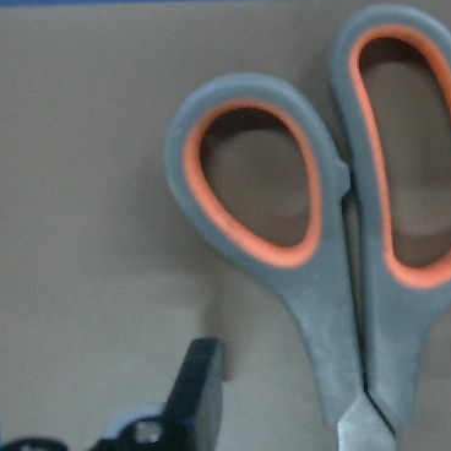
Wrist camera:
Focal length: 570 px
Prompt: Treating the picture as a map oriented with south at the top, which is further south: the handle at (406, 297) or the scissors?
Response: The handle

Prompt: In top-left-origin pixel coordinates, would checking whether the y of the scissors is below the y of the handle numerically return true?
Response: No

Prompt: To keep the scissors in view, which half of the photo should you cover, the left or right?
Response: Left

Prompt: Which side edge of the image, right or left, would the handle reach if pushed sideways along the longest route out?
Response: Left

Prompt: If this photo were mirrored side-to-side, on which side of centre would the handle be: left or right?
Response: Left

